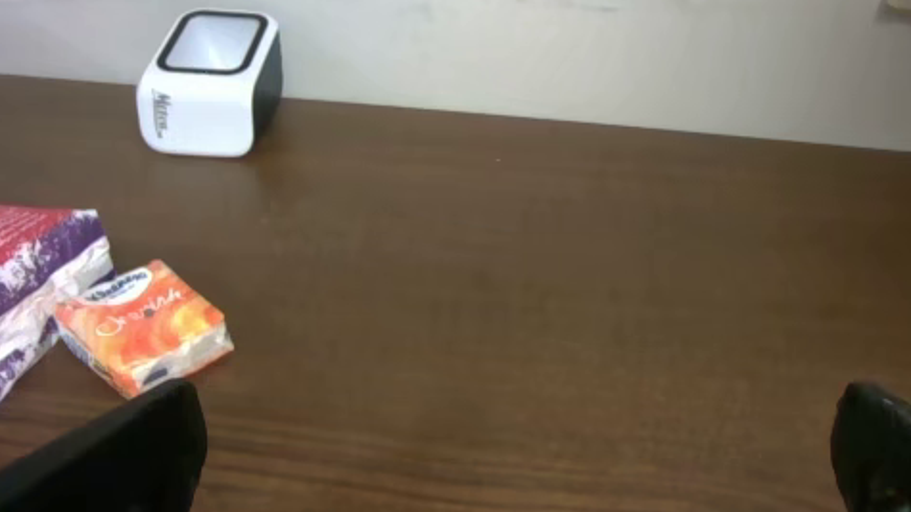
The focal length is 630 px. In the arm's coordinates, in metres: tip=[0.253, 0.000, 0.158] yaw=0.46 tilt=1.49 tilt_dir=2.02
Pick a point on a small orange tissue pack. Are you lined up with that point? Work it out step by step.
Small orange tissue pack: at (142, 330)
Spot straight below the gripper: below the image
Gap right in the image ≈ -0.168 m
Gap up in the image ≈ 0.159 m
Image right, in the arm's axes = (cos(yaw), sin(yaw)) = (cos(0.46), sin(0.46)) = (0.896, 0.444)
Image up, in the arm's axes = (-sin(yaw), cos(yaw)) = (-0.444, 0.896)
Move = gap right × image right + gap up × image up = -0.168 × (0.896, 0.444) + 0.159 × (-0.444, 0.896) = (-0.221, 0.068) m
New position = tip + move = (0.253, 0.000) + (-0.221, 0.068) = (0.032, 0.068) m
Length of the move = √((-0.221)² + 0.068²) = 0.231 m
Lined up (within 0.02 m)? 0.231 ≥ 0.02, so no
